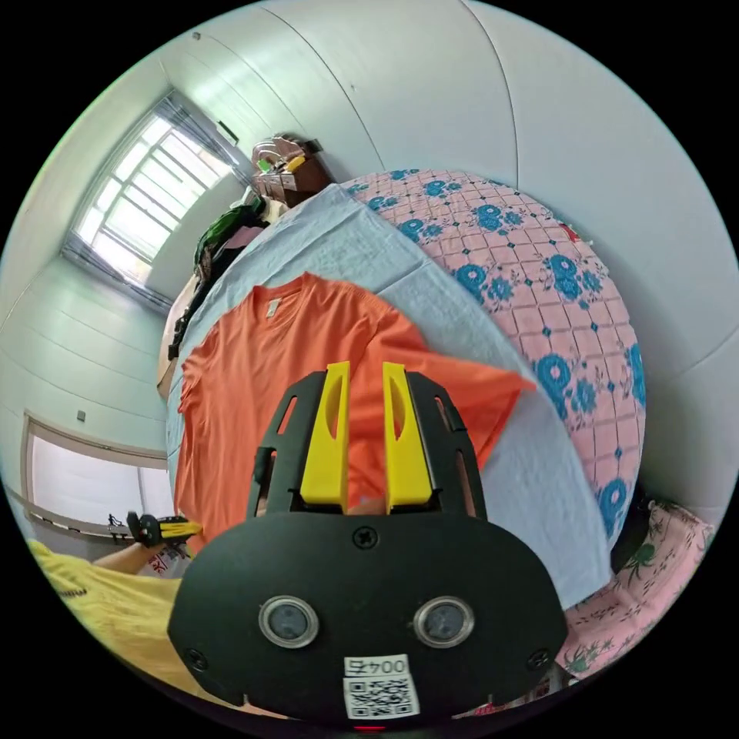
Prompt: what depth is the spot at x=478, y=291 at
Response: about 24.8 cm

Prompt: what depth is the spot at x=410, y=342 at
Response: about 24.5 cm

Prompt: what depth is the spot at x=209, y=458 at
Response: about 36.0 cm

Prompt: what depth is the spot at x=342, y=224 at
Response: about 40.7 cm

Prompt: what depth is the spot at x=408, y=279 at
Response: about 29.2 cm

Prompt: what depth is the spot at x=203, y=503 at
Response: about 33.5 cm

